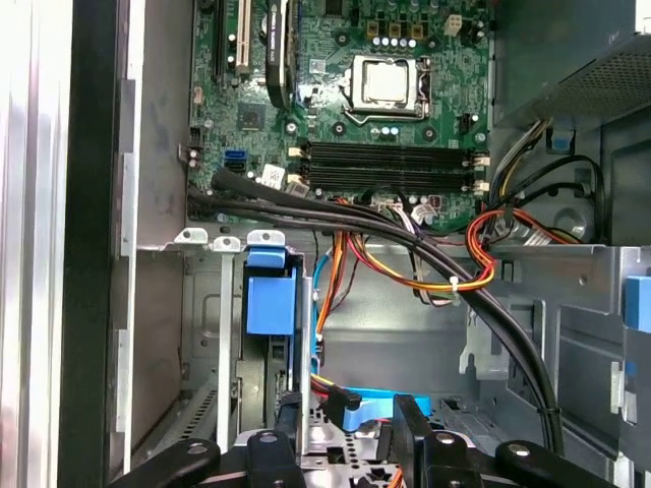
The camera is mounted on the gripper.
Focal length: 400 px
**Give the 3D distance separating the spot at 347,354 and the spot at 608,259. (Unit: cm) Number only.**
20.9

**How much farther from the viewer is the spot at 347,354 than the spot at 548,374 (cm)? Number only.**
10.3

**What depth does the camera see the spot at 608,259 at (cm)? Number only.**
19.8

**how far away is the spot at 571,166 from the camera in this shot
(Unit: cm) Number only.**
34.8

